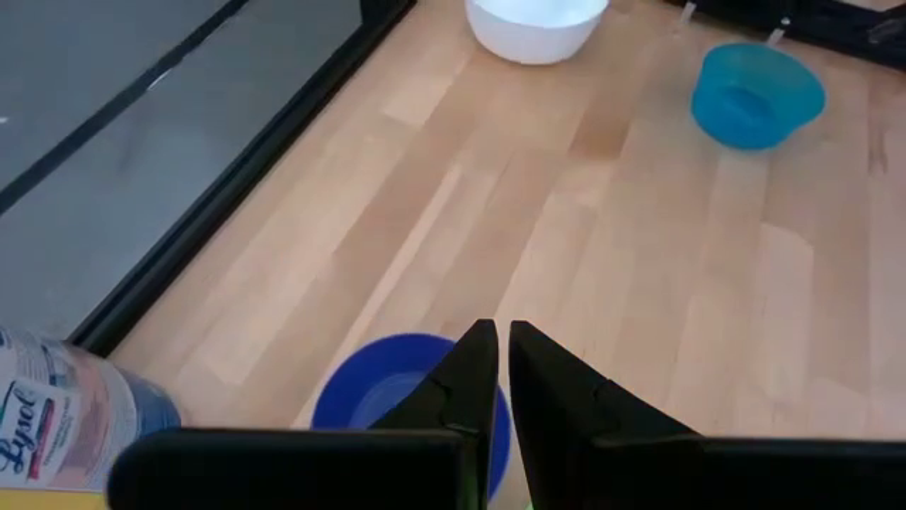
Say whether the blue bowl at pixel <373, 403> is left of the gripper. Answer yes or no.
yes
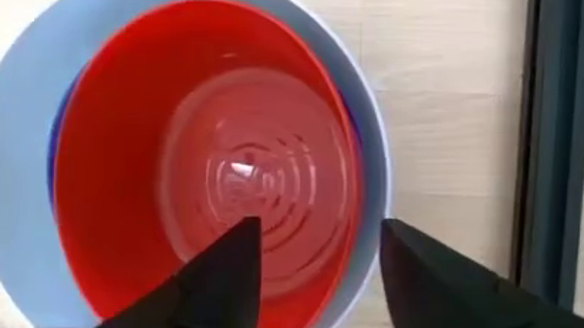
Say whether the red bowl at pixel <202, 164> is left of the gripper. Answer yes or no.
yes
